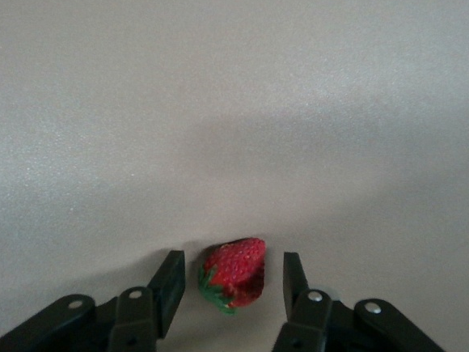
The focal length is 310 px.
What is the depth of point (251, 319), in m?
0.17
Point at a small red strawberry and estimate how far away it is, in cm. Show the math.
Location: (231, 273)
Opposite edges: (232, 242), (232, 313)
Size in the image = 313 - 242 = 71 px
Real size ≈ 3.4 cm
Depth = focal length * real size / size in the image = 310 * 3.4 / 71 = 14.8 cm
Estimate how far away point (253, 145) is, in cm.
16.8
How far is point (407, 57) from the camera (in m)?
0.18
